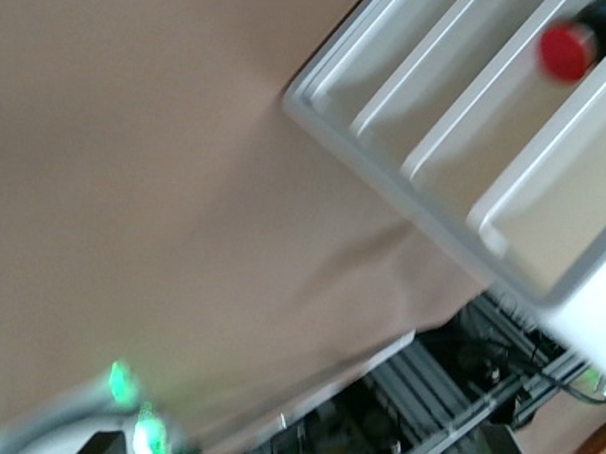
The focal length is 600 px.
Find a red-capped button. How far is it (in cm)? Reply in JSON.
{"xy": [569, 48], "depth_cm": 37.7}
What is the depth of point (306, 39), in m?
0.474
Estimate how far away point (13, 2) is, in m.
0.349
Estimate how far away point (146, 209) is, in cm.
48.5
